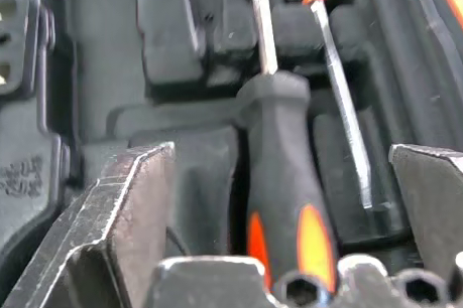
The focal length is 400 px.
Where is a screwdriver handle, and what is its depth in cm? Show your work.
Location: (290, 237)
Endpoints: (249, 190), (317, 180)
Apparent size = √((317 − 249)² + (190 − 180)²) = 69 px
Actual size ≈ 2.0 cm
Distance = focal length × actual size ÷ apparent size = 400 × 2.0 ÷ 69 = 11.6 cm
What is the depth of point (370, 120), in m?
0.137
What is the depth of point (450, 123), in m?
0.122
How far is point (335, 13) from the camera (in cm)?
14.6
